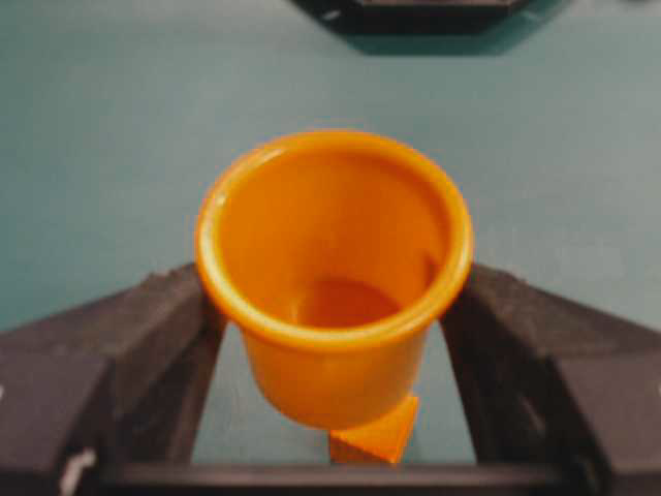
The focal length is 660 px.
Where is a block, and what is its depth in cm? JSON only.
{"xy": [378, 434], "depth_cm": 20.3}
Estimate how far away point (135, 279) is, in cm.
30.1
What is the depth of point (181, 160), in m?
0.347
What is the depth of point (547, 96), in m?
0.366
